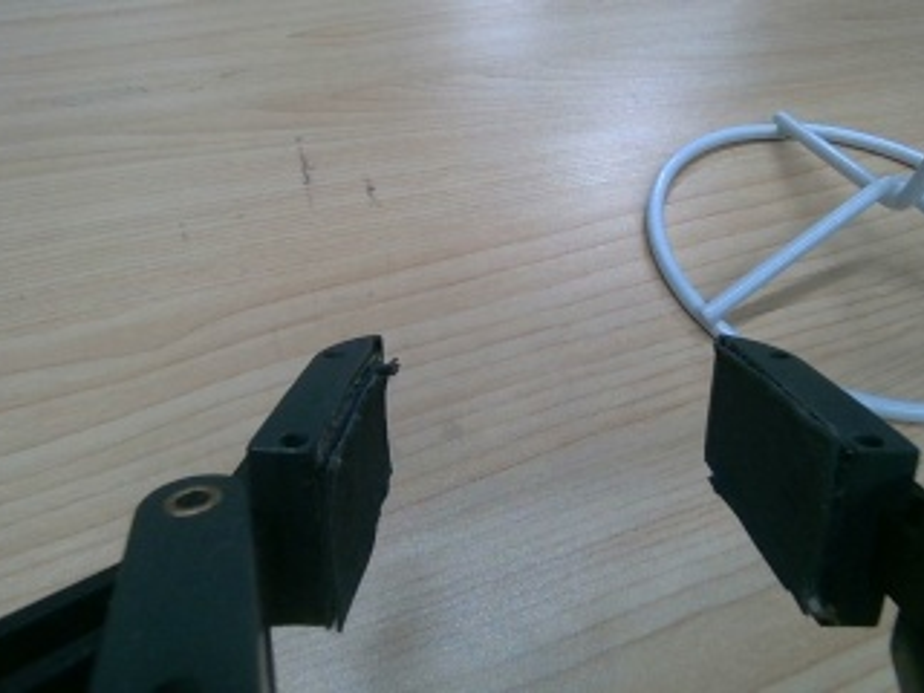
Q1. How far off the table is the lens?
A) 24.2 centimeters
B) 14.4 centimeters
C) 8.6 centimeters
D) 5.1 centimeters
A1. B

